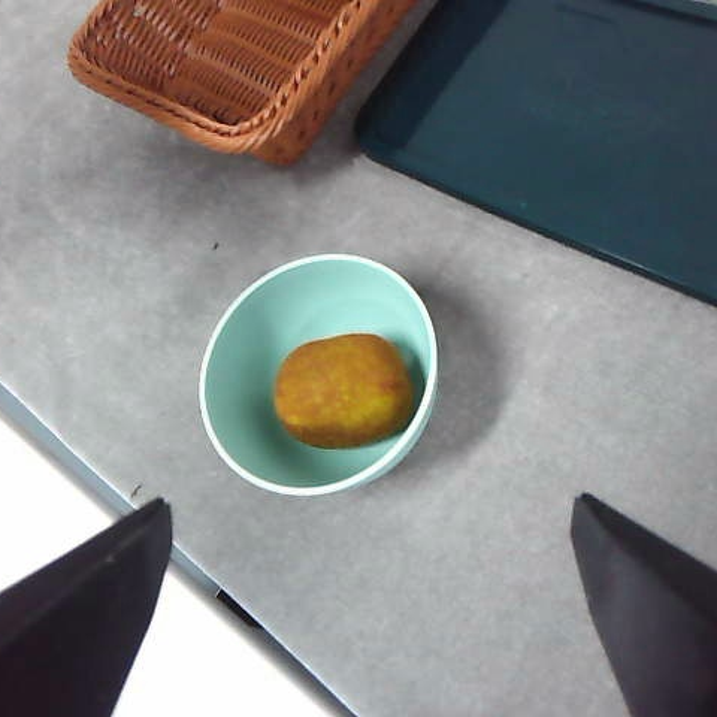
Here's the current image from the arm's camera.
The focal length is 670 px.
In the image, to point at the dark tray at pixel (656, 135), up or down for the end effector?
1) down
2) up
2
How much do the fingers need to go left or right to get in line with the brownish-orange fruit, in m?
0.015 m to the left.
How far into the scene is the dark tray, counting from the camera?
1) 0.717 m
2) 0.366 m
2
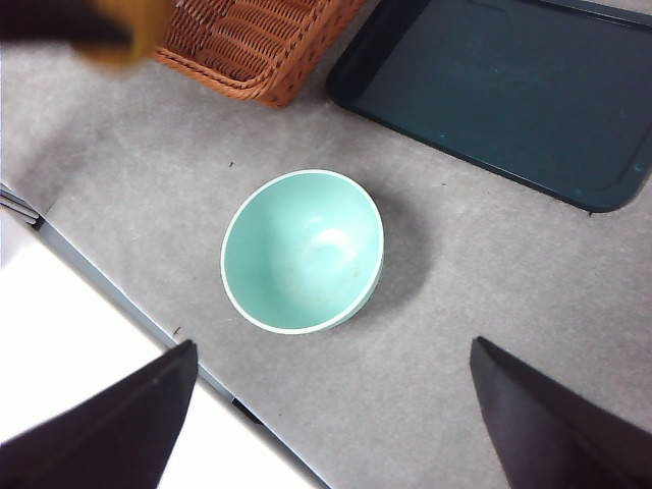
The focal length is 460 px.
How much do the fingers need to go left or right to get in line with the bowl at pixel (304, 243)?
1) 0.025 m to the left
2) 0.025 m to the right
1
How far into the scene is the bowl, counting from the camera?
1) 0.767 m
2) 0.376 m
2
